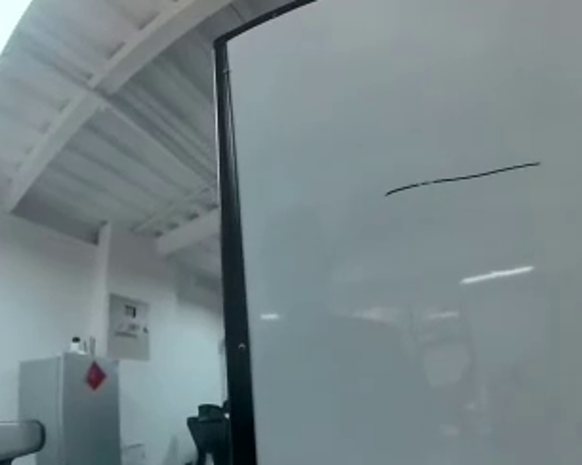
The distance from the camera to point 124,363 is 2.4 meters.
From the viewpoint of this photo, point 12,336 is 1.7 meters away.
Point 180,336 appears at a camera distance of 3.2 meters.
